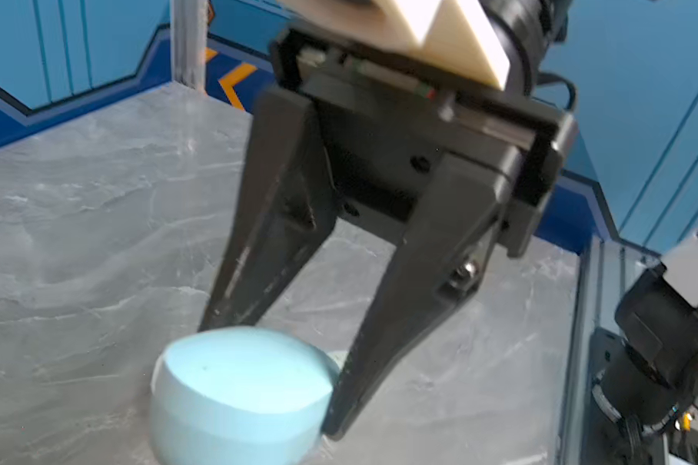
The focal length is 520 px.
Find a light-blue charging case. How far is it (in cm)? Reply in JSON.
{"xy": [243, 382], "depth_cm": 12.5}
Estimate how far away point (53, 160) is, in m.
0.651
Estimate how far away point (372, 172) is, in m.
0.178
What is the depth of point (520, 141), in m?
0.149
